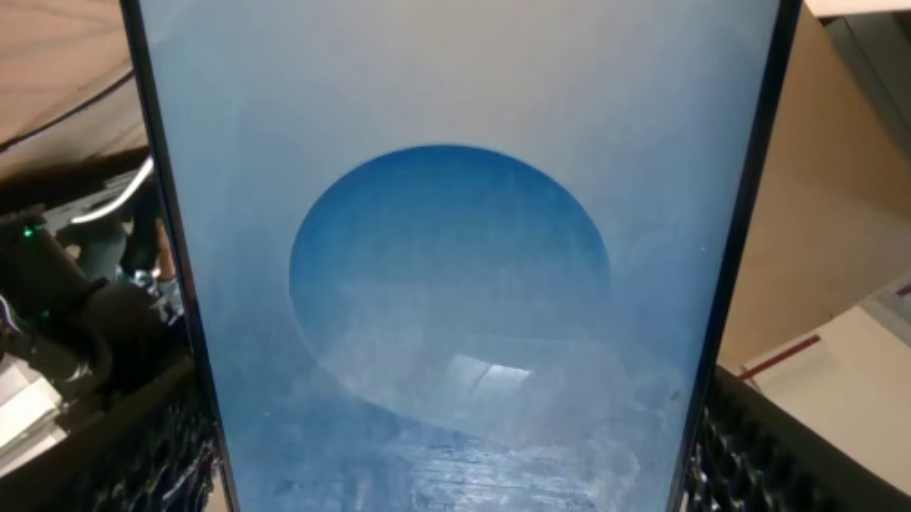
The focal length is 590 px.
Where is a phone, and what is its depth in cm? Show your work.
Location: (460, 76)
Endpoints: (164, 199), (750, 205)
Size in the image = √((750 − 164)² + (205 − 199)²) = 586 px
Physical size ≈ 7.9 cm
Distance = focal length × physical size / size in the image = 590 × 7.9 / 586 = 8.0 cm
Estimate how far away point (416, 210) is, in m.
0.082
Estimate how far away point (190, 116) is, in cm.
7.7
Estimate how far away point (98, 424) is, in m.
0.069
